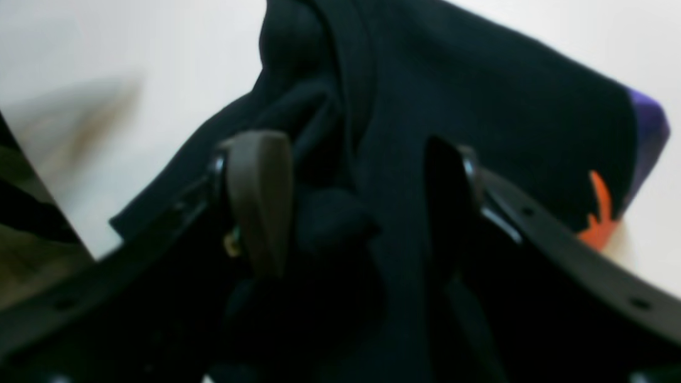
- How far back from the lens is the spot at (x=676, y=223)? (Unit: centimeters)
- roughly 18.1cm
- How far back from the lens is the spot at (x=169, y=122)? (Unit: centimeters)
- roughly 25.0cm
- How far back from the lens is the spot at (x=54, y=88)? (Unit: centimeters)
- roughly 27.5cm
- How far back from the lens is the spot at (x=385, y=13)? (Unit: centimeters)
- roughly 17.5cm
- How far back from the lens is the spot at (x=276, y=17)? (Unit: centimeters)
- roughly 19.0cm
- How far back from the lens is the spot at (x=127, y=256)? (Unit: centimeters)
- roughly 6.7cm
